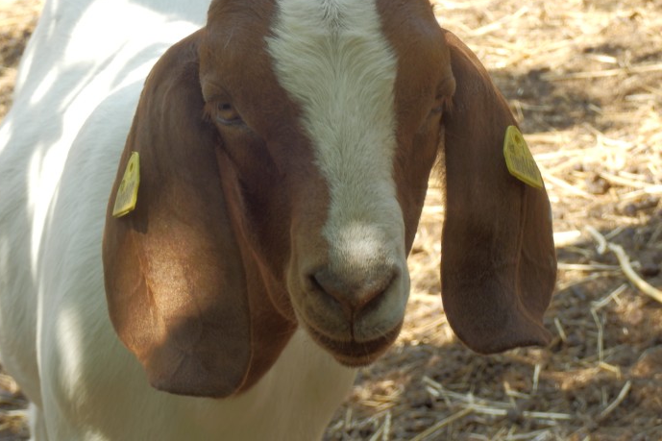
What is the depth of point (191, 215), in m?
1.845
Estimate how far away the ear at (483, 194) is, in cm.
193.0
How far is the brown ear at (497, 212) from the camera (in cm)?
193.0
